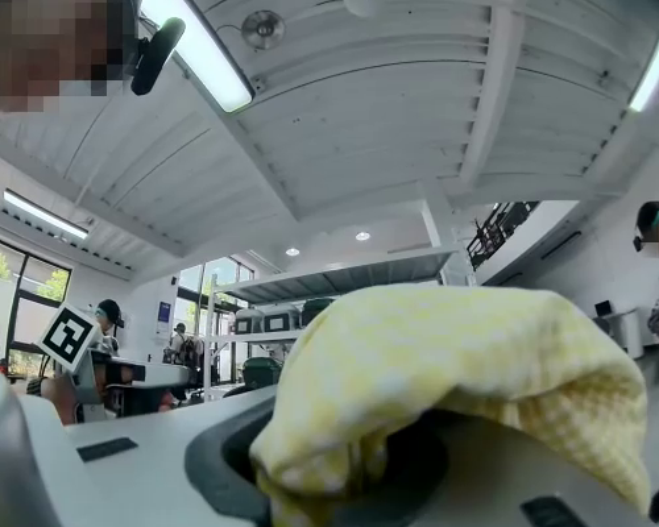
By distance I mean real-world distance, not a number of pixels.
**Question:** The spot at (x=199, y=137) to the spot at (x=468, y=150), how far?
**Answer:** I'd say 2.4 meters.

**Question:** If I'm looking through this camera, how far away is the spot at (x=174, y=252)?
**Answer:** It's roughly 2.6 meters from the lens.

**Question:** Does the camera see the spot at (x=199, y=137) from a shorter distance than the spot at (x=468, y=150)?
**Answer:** yep

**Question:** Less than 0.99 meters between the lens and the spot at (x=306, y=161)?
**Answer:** nope

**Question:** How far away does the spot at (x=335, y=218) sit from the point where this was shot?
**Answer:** Around 2.2 meters.

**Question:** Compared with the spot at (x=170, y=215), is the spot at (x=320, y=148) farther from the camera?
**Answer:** nope

